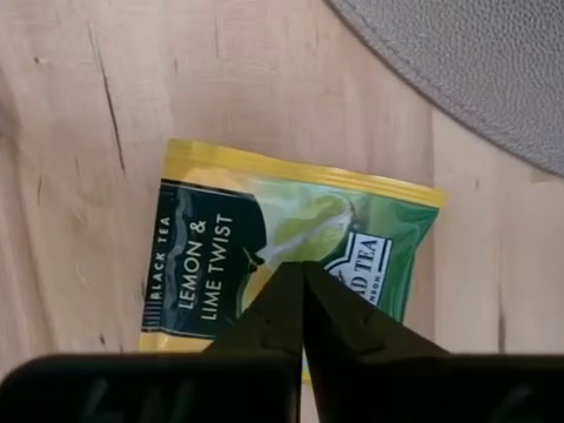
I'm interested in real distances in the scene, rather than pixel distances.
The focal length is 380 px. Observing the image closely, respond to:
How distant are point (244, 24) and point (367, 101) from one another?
0.03 metres

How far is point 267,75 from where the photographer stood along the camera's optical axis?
7.4 centimetres

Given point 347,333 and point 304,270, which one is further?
point 304,270

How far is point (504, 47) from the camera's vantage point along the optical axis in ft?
0.27

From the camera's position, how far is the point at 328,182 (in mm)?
76

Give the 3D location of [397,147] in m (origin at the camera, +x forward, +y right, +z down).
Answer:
(0.081, 0.024, -0.014)

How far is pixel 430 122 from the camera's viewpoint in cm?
8.3

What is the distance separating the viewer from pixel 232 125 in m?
0.07

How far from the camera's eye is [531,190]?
0.09 meters

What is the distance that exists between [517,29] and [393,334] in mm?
68

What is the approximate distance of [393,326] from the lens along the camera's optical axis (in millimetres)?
68

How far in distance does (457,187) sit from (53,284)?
0.09 metres

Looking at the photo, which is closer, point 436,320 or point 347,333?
point 347,333

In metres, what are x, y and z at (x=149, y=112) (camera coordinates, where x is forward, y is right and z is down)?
(0.070, -0.025, -0.019)

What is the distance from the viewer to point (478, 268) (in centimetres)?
8.7

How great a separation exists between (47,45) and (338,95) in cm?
5.7

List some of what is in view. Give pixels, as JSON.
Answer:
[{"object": "yellow-green packet", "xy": [276, 252]}]
